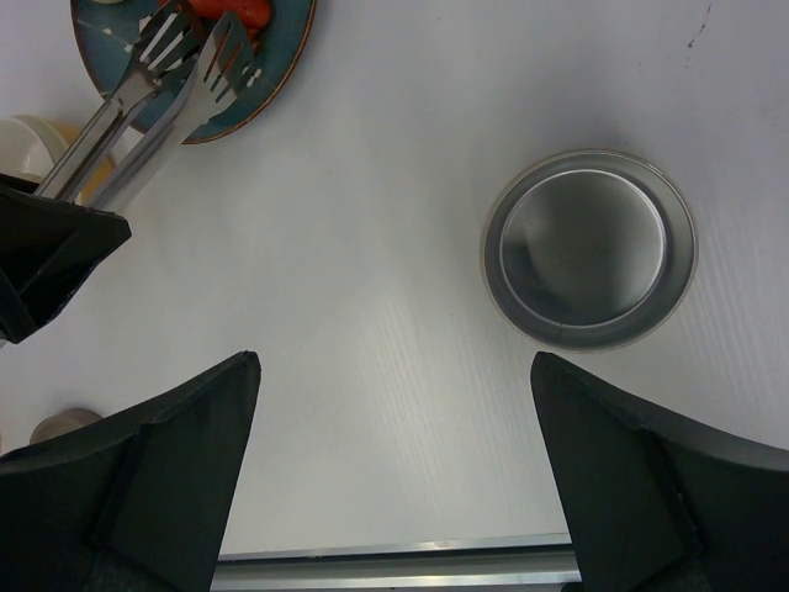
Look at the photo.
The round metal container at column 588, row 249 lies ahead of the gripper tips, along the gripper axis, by 139 mm.
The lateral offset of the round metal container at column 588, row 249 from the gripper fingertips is 122 mm right.
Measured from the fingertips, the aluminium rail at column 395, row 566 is 308 mm away.
